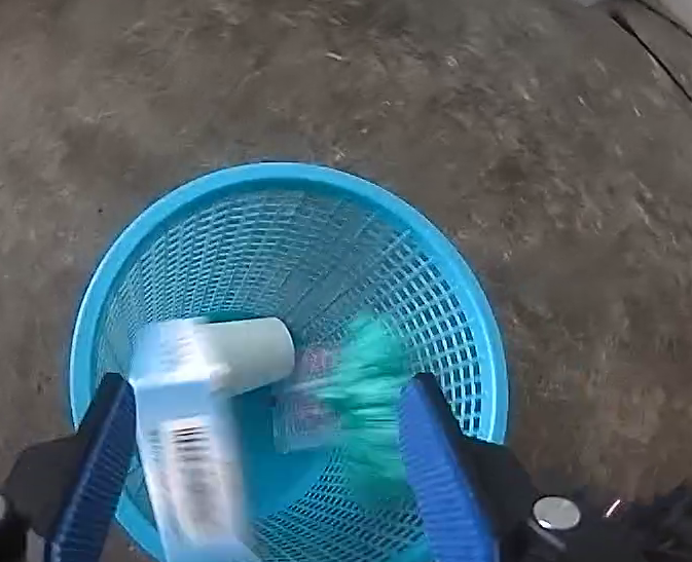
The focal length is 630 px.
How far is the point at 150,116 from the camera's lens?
593 millimetres

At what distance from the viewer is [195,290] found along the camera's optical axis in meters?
0.436

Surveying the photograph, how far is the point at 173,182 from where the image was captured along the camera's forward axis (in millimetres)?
582

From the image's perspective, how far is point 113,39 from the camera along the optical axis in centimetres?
60.2

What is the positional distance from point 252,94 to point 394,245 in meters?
0.317

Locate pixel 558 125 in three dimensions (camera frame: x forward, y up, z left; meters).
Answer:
(0.816, 0.206, -0.295)

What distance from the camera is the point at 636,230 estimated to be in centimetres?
81.8

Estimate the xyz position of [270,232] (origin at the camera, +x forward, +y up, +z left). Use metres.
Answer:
(0.418, 0.032, 0.050)

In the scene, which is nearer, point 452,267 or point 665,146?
point 452,267

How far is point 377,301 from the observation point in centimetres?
44.7

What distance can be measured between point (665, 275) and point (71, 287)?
755 millimetres

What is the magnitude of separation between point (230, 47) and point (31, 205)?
11.07 inches

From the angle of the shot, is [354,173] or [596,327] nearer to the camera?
[354,173]

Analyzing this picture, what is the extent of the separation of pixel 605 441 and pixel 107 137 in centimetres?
64.2

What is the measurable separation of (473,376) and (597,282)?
1.444 feet

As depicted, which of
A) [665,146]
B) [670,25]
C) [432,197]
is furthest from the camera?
[670,25]

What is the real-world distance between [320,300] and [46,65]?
0.377 metres

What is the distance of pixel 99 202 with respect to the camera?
1.799ft

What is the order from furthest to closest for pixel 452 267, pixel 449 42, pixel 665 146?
pixel 665 146 > pixel 449 42 > pixel 452 267

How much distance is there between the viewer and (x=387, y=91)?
715mm

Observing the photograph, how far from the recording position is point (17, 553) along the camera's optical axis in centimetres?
7.3

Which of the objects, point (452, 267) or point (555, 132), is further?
point (555, 132)

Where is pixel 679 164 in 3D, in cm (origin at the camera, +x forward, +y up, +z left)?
(91.2, 17.5, -54.4)
